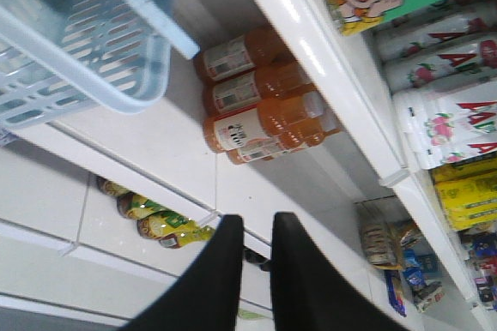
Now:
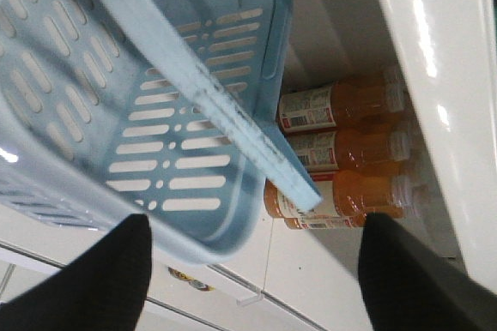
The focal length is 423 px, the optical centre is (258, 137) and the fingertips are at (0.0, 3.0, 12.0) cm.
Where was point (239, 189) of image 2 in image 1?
[150, 72]
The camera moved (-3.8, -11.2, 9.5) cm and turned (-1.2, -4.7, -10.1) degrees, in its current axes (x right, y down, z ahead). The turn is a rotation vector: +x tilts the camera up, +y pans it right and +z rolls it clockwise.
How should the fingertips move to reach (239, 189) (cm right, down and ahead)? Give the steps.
Match in image 1: (150, 72)
Lens distortion: small
Corrected for the turn = (150, 72) rotated by (1.2, 4.7, 10.1) degrees = (199, 49)
Disparity in y = 49 - 189 = -140 px
Pixels from centre = 49 - 137 = -88 px
Depth = (focal length * move down - pixels from centre * move ahead) / disparity = (423 * (-11.2) - (-88) * 9.5) / (-140) = (-4737.6 - (-836)) / (-140) = -3901.6 / (-140) = 27.9 cm
Right of the camera = (x - centre x) * depth / focal length = (239 - 258) * 27.9 / 423 = -1.3 cm
Down from the camera = (y - centre y) * depth / focal length = (189 - 137) * 27.9 / 423 = 3.4 cm
From the fingertips = (right, down, depth) - fingertips = (-1.3, 3.4, 27.9) - (0.0, 3.0, 12.0) = (-1.3, 0.4, 15.9) cm
Between the fingers? no
